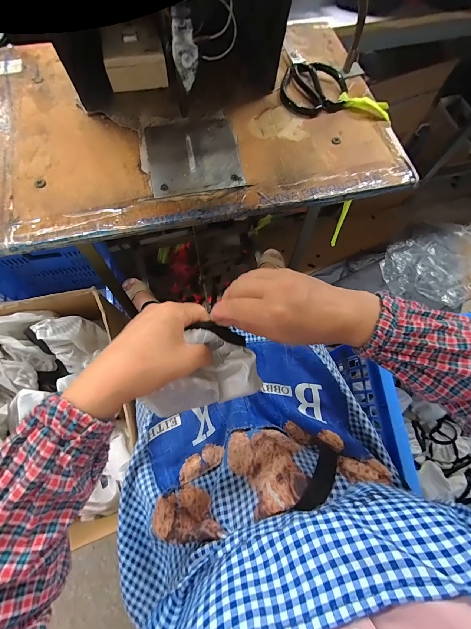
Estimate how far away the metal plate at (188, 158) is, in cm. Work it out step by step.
Opposite edges: (147, 161), (238, 149)
True span across the view ≈ 13.2 cm
Span in pixels = √((238 − 147)² + (161 − 149)²) = 92 px
Focal length ≈ 280 px
Depth = focal length × true span / span in pixels = 280 × 13.2 / 92 = 40.2 cm
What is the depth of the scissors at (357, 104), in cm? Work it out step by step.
Opposite edges: (279, 98), (387, 104)
True span across the view ≈ 17.2 cm
Span in pixels = √((387 − 279)² + (104 − 98)²) = 108 px
Depth = focal length × true span / span in pixels = 280 × 17.2 / 108 = 44.6 cm
